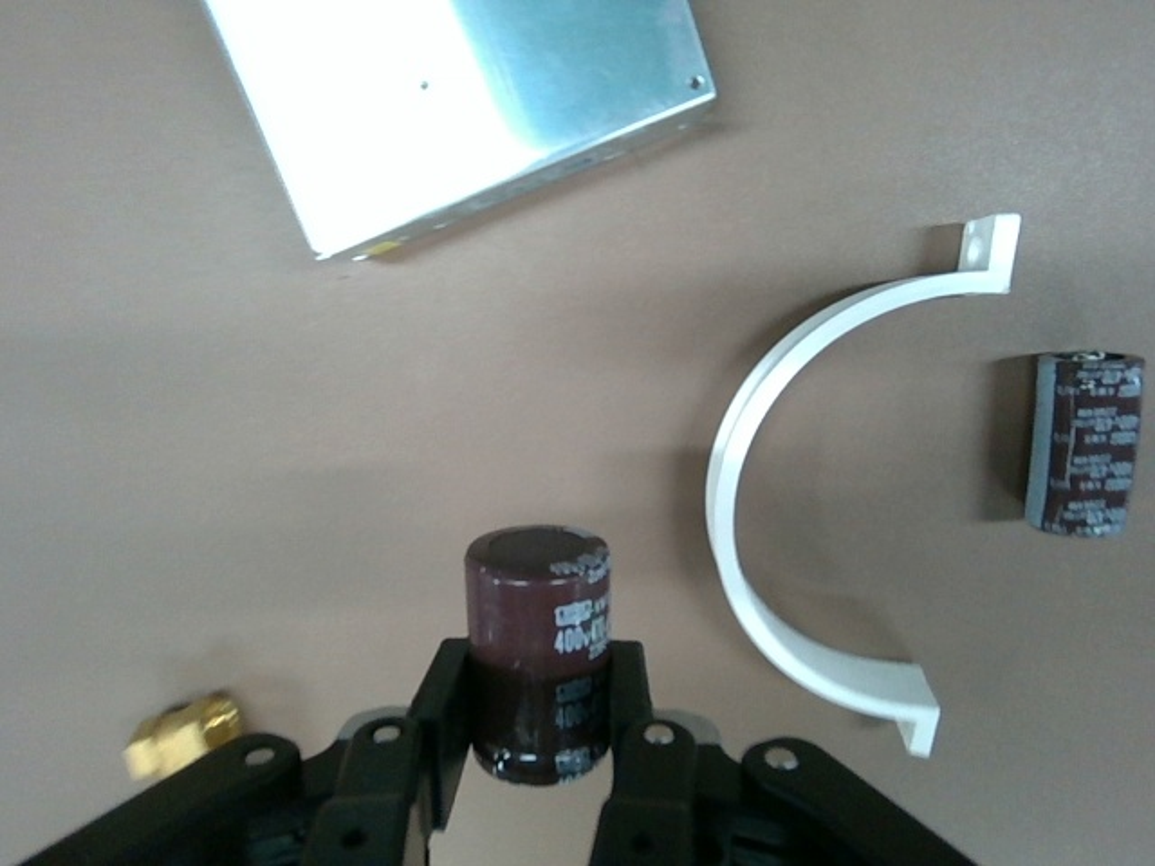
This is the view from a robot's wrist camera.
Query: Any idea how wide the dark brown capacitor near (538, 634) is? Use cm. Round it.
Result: 3 cm
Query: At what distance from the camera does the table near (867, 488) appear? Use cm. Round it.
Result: 27 cm
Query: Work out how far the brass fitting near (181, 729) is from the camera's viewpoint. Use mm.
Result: 283 mm
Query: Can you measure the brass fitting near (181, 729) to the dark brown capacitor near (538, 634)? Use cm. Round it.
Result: 23 cm
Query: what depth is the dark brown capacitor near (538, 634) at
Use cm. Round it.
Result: 14 cm
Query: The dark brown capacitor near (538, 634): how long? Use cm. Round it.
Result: 5 cm
